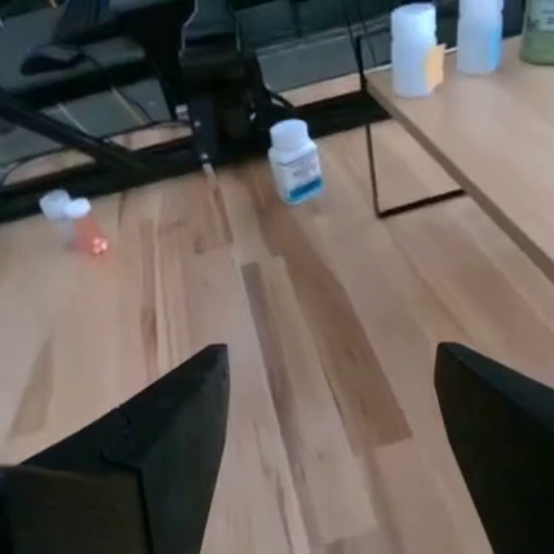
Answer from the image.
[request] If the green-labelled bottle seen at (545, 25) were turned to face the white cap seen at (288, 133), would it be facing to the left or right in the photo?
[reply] left
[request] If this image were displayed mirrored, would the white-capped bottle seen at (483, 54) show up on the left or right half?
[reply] left
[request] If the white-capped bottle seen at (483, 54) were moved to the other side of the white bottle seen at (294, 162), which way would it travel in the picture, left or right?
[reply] left
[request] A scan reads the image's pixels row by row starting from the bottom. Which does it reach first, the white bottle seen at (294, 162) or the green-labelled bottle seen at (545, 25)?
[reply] the white bottle
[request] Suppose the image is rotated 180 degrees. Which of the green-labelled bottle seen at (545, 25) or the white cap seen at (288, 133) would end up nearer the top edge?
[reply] the white cap
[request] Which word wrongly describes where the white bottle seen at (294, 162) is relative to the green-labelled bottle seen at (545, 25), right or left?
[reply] right
